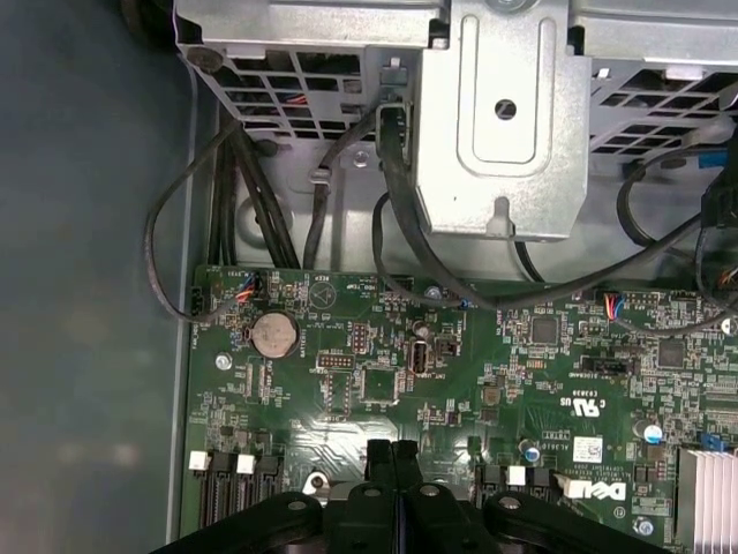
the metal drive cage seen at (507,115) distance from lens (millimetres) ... 129
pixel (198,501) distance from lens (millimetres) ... 208
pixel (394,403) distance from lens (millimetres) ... 209
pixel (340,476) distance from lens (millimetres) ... 208
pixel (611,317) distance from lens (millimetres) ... 190
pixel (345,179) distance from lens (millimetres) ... 226
